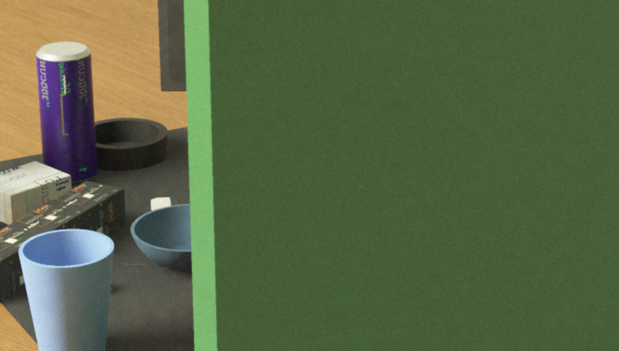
Q: At what distance from the camera does the spot at pixel [120, 256] appear? Tell me briefly.
A: Close to 1.50m.
Q: For this image, determine the depth of the box seen at [29, 189]. Tell me briefly.
A: Close to 1.56m.
Q: Can you see whether the can seen at [67, 110] or the spot at pixel [87, 238] is farther from the camera? Tell me briefly.
A: Probably the can seen at [67, 110].
Q: I'm trying to figure out if the spot at pixel [121, 274] or the spot at pixel [597, 344] is closer to the camera. Which? Tell me briefly.
A: The spot at pixel [597, 344], it seems.
Q: Estimate depth: the cup seen at [69, 289]. Tell me briefly.
A: 1.27m, roughly.
Q: If I'm looking through this camera, how far away is the spot at pixel [39, 90]? Tell me briefly.
A: About 1.63m from the camera.
